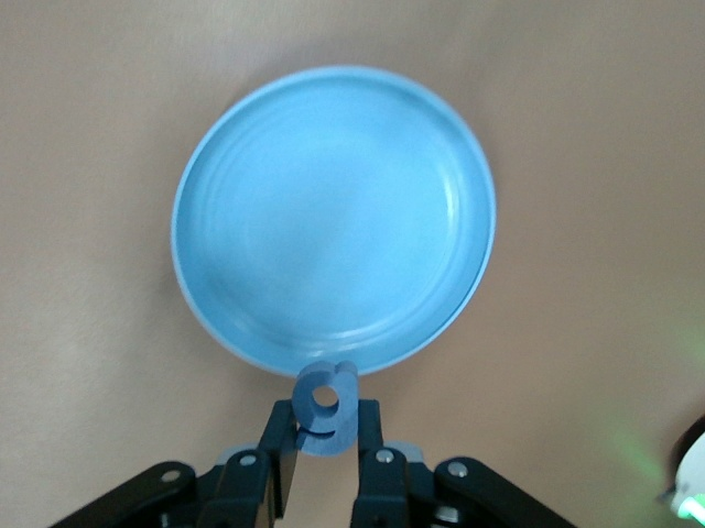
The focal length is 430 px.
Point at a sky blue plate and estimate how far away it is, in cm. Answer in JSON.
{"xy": [334, 219], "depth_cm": 27.5}
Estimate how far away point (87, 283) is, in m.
0.263
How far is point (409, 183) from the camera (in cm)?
27.4
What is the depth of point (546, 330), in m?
0.353
